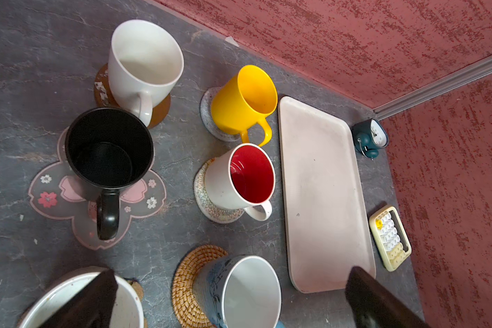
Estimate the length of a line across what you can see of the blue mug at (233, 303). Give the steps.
Physical size ≈ 9.2 cm
Edges: (204, 313), (280, 289)
Size in pixels = √((280 - 204)² + (313 - 289)²) = 80 px
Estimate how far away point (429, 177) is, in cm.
71.3
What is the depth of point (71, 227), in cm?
28.0
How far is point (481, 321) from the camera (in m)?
0.576
